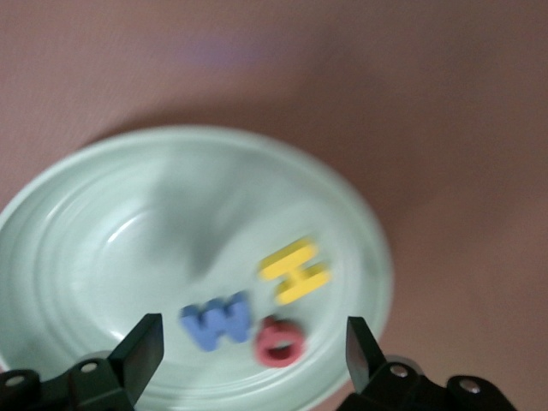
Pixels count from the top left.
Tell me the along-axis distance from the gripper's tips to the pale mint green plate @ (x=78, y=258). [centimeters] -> 0.9
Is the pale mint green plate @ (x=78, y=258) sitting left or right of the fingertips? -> left
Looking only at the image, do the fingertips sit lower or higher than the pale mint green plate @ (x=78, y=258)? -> lower
